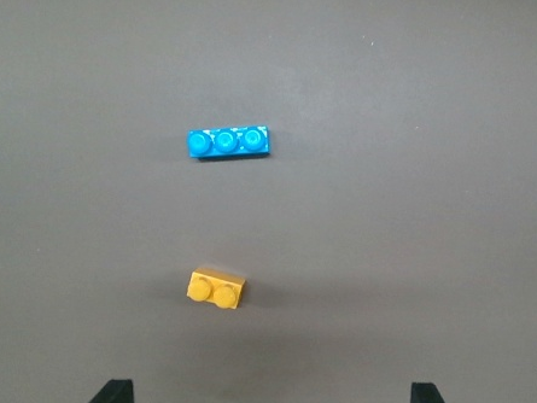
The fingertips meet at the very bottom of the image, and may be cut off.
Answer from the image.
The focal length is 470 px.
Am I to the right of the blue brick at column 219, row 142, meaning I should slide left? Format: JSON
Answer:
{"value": true}
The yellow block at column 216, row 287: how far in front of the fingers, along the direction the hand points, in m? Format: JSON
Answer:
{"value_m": 0.395}
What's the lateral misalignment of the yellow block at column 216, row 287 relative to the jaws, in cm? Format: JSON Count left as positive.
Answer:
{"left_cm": 9.6}
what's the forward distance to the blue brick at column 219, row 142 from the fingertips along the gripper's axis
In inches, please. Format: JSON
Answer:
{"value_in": 15.3}
